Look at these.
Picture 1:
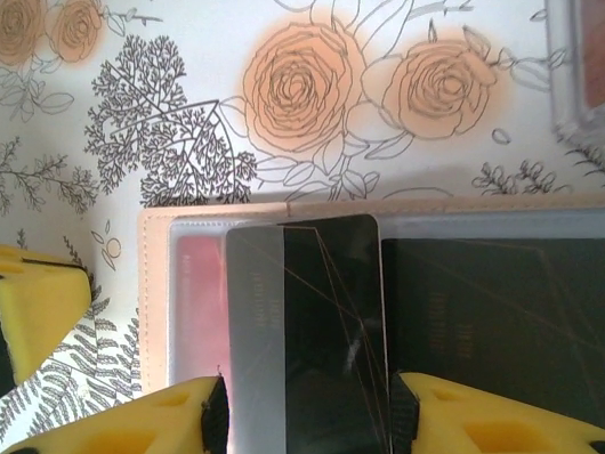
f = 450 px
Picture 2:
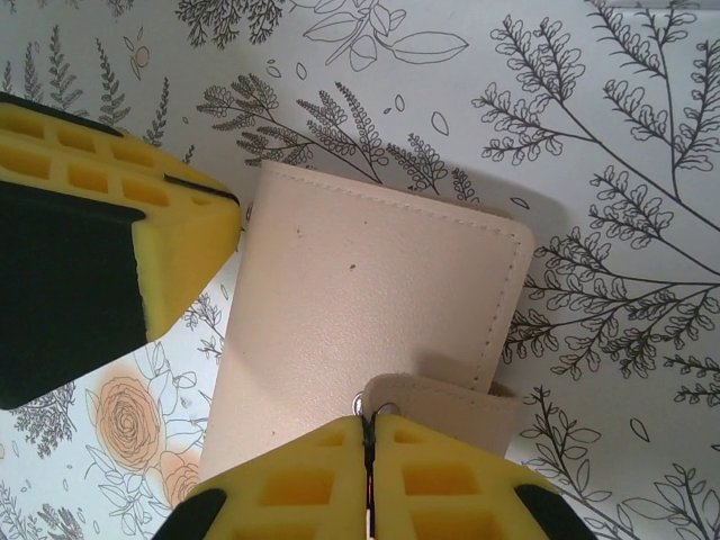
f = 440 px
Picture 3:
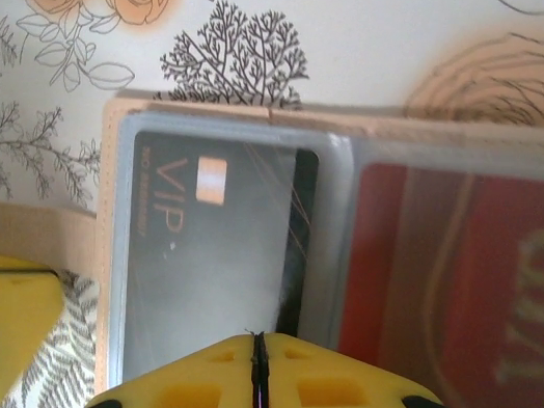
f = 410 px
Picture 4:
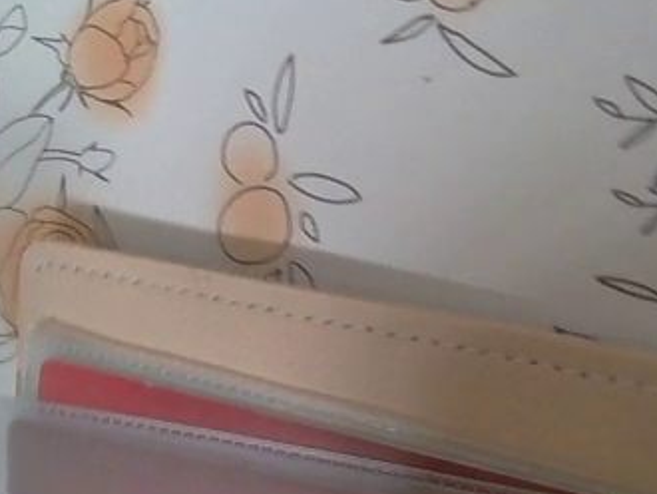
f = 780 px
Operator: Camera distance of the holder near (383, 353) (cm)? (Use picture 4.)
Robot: The depth is 9.6 cm.
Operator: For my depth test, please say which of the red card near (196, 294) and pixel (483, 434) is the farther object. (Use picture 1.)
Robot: The red card near (196, 294) is the more distant one.
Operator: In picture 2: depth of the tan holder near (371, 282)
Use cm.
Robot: Roughly 10.6 cm.
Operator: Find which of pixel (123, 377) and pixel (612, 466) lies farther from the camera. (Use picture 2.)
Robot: I think pixel (123, 377).
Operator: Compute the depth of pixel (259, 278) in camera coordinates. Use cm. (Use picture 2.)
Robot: Somewhere near 12.3 cm.
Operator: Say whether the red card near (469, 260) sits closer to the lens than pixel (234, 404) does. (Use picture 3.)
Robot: No
